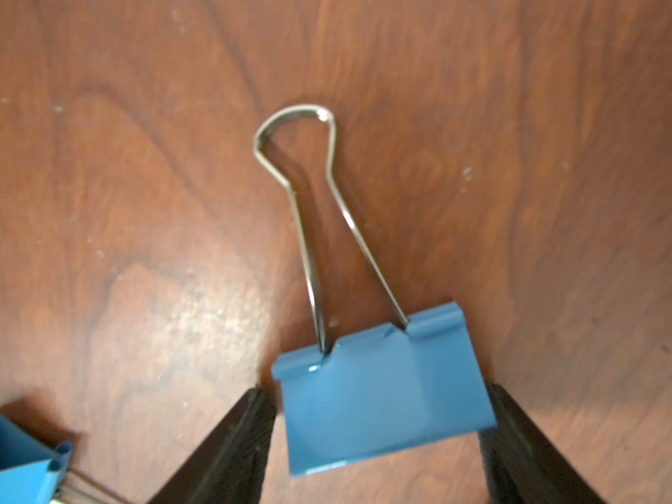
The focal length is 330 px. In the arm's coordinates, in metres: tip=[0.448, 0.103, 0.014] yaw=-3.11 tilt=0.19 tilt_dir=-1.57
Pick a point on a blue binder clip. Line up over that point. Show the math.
Blue binder clip: pixel (389, 391)
Where the gripper would land: (379, 408)
Offset right in the picture ≈ 0.002 m
Offset up in the picture ≈ 0.016 m
Picture right, in the arm's axes = (cos(yaw), sin(yaw)) = (cos(-3.11), sin(-3.11)) = (-1.000, -0.032)
Picture up, in the arm's axes = (-sin(yaw), cos(yaw)) = (0.032, -1.000)
Move = offset right × picture right + offset up × picture up = 0.002 × (-1.000, -0.032) + 0.016 × (0.032, -1.000) = (-0.001, -0.016) m
New position = tip + move = (0.448, 0.103) + (-0.001, -0.016) = (0.447, 0.087) m
Distance to move = √((-0.001)² + (-0.016)²) = 0.016 m
Lined up before the move (within 0.02 m)? 0.016 < 0.02, so yes
